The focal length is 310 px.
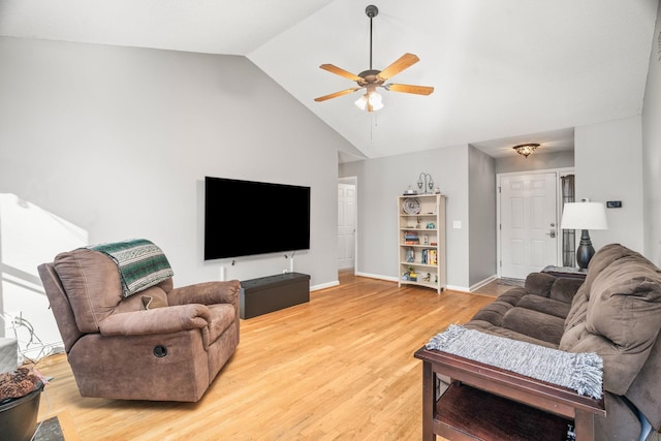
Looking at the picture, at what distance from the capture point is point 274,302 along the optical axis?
3.90 m

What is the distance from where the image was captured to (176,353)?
187 centimetres

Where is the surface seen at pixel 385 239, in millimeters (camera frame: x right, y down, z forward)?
(1030, 347, 5801)

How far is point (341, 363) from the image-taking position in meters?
2.52

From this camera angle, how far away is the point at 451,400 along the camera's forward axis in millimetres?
1332

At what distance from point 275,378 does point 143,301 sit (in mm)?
1126

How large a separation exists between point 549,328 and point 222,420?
2064 millimetres

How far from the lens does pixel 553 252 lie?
5.45 meters

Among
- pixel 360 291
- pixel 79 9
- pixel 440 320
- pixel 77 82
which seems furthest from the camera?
pixel 360 291

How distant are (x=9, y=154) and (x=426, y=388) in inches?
138

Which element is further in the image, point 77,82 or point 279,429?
point 77,82

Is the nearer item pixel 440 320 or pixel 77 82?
pixel 77 82

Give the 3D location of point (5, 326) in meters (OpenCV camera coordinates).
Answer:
(-2.65, 0.87, 2.54)

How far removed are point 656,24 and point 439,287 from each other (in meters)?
3.63

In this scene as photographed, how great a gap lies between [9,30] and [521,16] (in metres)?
4.25

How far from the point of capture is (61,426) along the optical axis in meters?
1.15

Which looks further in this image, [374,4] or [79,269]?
[374,4]

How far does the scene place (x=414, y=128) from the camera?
4.80 m

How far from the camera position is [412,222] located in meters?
5.48

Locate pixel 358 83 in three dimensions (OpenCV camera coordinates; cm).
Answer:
(27, -128, 290)

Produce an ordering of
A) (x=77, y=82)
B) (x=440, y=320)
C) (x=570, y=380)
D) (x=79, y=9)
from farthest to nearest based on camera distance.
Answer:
(x=440, y=320) > (x=77, y=82) > (x=79, y=9) > (x=570, y=380)

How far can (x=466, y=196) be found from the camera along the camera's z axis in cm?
492

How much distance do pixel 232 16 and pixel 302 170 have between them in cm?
226
